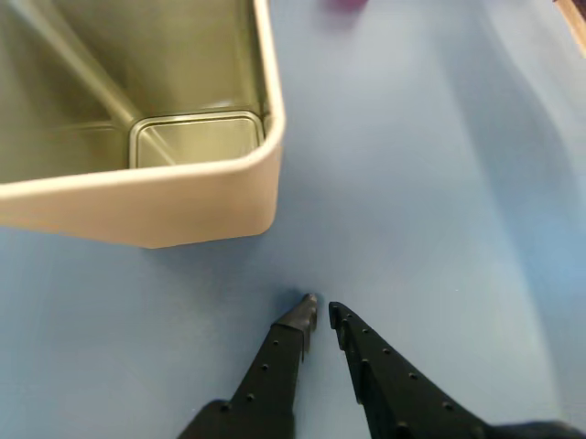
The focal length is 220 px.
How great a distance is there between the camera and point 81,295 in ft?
0.411

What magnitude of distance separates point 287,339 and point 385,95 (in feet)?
0.495

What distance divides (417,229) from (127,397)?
19.5 centimetres

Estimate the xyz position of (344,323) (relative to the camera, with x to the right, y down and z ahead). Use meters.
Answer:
(0.026, 0.047, 0.102)

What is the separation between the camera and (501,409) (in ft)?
0.439

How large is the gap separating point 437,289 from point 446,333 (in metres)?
0.027

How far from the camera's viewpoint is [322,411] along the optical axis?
12.8 centimetres

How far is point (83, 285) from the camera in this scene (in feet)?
0.412

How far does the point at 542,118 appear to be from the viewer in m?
0.148

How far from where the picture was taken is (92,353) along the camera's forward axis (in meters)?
0.125

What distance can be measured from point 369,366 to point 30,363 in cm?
18.0

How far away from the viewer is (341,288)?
0.135 meters

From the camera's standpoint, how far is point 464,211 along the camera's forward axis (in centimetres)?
14.2

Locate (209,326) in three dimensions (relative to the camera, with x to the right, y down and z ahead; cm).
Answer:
(-4.4, 6.1, 12.9)

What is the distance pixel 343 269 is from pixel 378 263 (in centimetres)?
2.2

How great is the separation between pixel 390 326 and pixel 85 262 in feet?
0.591

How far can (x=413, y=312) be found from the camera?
13.7cm

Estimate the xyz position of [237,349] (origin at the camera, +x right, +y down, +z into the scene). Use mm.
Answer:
(-28, 75, 129)
